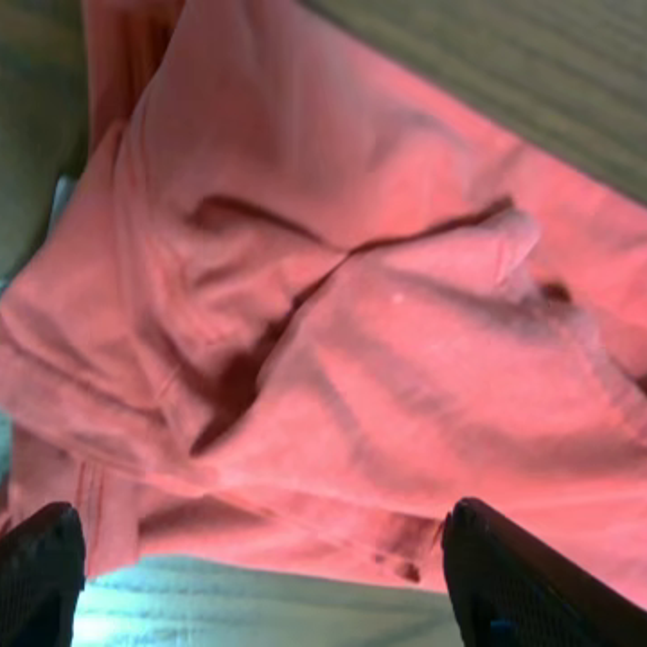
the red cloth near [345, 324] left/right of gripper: right
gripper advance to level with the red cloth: 4.2 in
